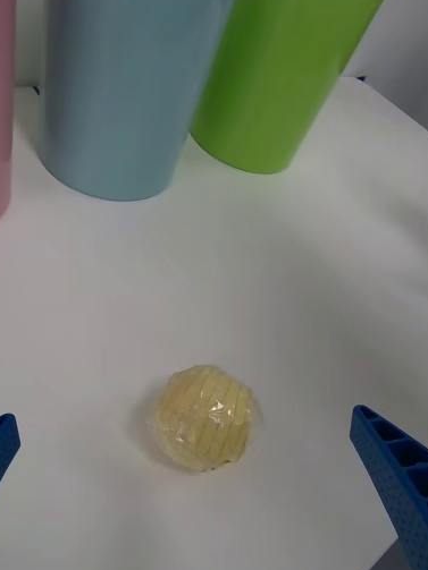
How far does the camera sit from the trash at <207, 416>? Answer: Close to 27.6 centimeters.
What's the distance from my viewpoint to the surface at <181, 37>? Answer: Estimated at 35.0 centimeters.
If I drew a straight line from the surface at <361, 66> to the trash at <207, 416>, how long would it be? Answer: About 91.2 centimeters.
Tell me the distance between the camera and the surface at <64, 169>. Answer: About 43.9 centimeters from the camera.
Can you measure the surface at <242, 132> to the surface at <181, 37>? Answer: Roughly 19.9 centimeters in a straight line.
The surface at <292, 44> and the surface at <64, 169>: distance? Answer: Around 26.3 centimeters, point to point.
